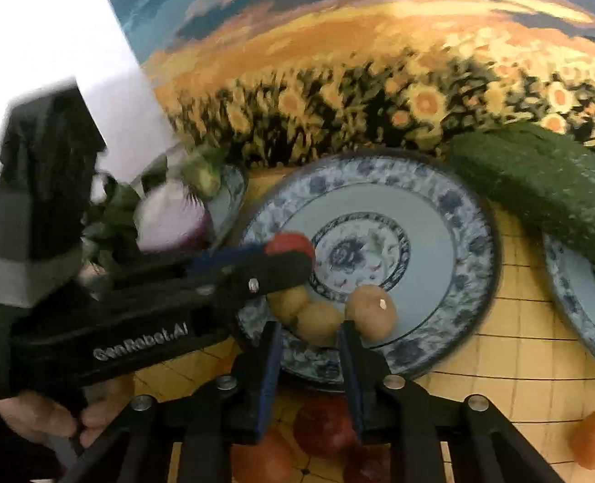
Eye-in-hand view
Estimate the camera's range to the brown fruits at (x=371, y=311).
(1) 12.3cm
(2) 21.1cm
1
Need to know if the spot at pixel (x=506, y=79) is further from the camera than the spot at pixel (x=291, y=213).
(1) Yes
(2) No
2
Which is nearer to us in this shot, the spot at pixel (x=525, y=179) or the spot at pixel (x=386, y=181)?
(1) the spot at pixel (x=386, y=181)
(2) the spot at pixel (x=525, y=179)
2
How far is the spot at pixel (x=400, y=122) from where the picture was taken?
(1) 28.1cm
(2) 18.9cm
(3) 41.8cm
(4) 62.2cm
2
